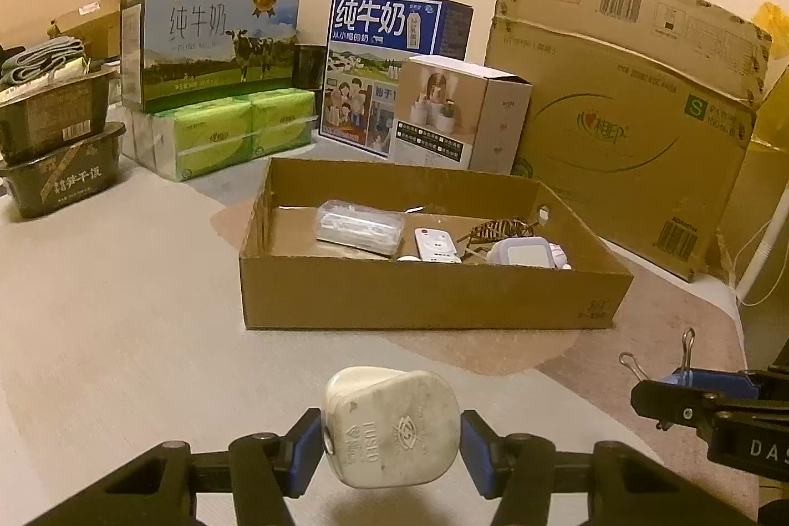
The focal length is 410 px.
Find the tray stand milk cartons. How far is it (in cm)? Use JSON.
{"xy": [210, 39], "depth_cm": 45.3}
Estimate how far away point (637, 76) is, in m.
0.403
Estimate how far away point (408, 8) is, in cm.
49.0
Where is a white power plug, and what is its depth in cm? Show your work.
Pixel: (390, 426)
Endpoints: (390, 368), (390, 488)
Size in pixels = 488 − 368 = 120 px
Physical size ≈ 4.3 cm
Depth = focal length × physical size ÷ size in pixels = 410 × 4.3 ÷ 120 = 14.7 cm
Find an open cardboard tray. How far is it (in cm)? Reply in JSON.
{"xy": [432, 305], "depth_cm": 31.4}
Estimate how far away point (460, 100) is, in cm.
44.5
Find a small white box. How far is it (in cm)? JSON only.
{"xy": [459, 113], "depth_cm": 45.4}
